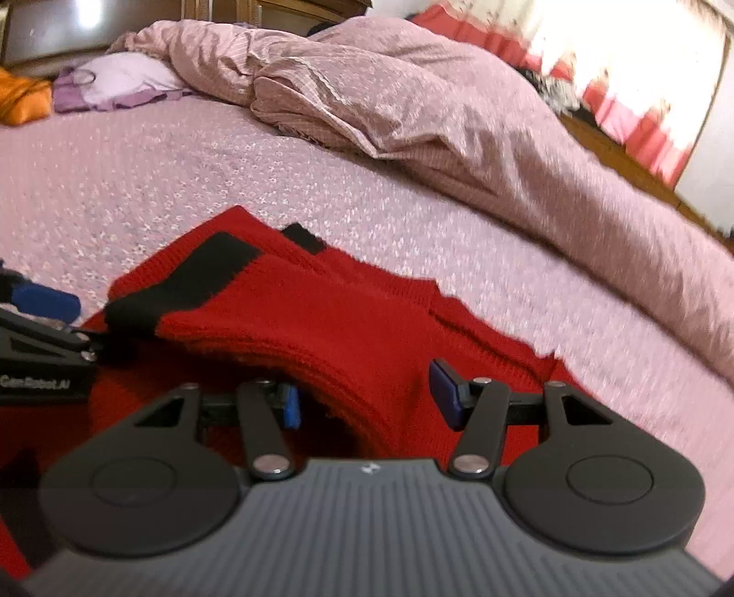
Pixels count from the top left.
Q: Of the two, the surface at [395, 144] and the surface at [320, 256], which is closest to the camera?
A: The surface at [320, 256].
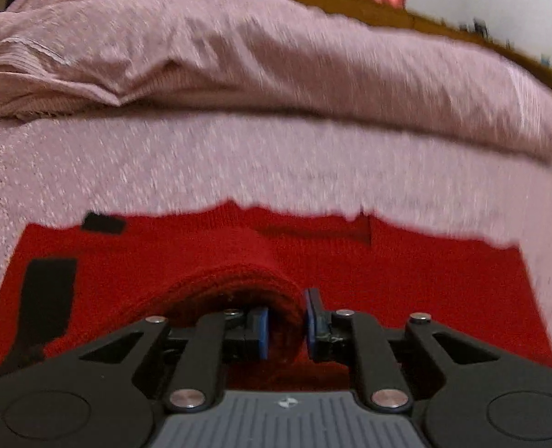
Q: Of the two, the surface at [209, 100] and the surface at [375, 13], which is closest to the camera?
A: The surface at [209, 100].
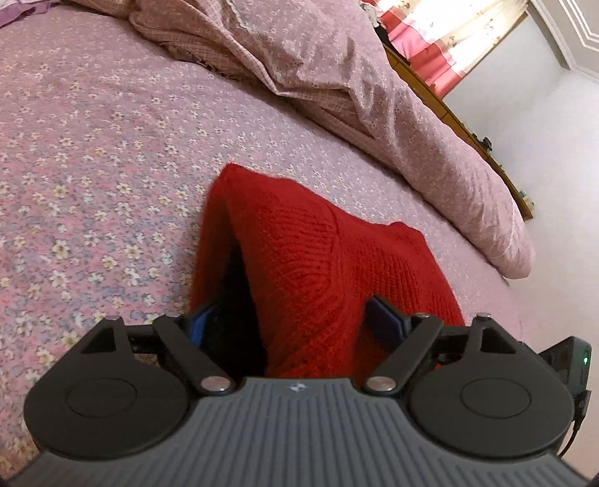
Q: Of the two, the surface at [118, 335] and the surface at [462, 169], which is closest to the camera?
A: The surface at [118, 335].
